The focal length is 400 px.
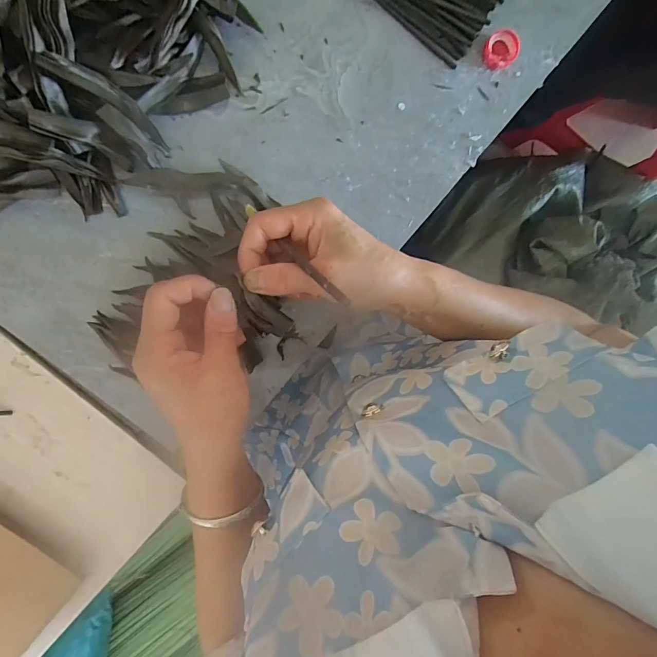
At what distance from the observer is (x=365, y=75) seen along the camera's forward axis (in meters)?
0.404

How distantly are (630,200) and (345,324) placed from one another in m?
0.829

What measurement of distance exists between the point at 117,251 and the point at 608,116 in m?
1.398

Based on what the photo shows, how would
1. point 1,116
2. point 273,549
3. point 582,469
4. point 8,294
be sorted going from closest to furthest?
point 582,469, point 273,549, point 1,116, point 8,294

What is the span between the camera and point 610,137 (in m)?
1.180

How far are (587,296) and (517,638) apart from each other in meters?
0.945

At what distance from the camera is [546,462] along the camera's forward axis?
209mm

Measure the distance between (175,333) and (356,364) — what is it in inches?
8.51

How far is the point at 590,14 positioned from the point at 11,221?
0.619 metres

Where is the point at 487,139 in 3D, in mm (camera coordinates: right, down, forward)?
(167, -199, 420)

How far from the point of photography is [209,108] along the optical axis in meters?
0.390

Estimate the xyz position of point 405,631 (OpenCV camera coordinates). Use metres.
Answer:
(0.034, 0.132, 0.174)

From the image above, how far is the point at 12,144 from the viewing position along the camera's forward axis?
0.337m

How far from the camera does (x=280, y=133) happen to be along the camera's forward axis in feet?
1.315

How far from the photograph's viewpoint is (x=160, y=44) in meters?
0.341

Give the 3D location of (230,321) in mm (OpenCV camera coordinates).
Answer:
(-67, -5, 272)

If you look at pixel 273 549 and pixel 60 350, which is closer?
pixel 273 549

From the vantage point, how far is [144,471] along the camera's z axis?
1.372 ft

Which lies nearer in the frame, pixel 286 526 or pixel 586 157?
pixel 286 526

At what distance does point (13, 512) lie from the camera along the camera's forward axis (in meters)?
0.407

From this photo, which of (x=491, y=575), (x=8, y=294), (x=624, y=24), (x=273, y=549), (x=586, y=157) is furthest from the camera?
(x=586, y=157)

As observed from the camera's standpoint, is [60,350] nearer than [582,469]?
No

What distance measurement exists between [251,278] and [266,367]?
166mm
